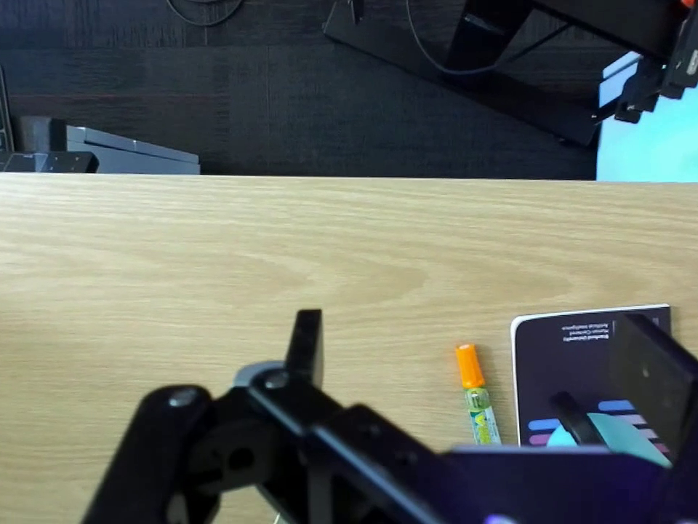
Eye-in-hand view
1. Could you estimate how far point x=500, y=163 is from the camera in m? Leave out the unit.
1.24
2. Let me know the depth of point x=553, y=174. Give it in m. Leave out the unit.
1.23
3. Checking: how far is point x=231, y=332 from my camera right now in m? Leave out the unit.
0.49
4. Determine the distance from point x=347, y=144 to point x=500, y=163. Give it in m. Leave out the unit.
0.36
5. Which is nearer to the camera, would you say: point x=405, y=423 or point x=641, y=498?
point x=641, y=498
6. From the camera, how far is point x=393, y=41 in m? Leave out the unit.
1.21
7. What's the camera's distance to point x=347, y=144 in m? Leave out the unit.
1.27
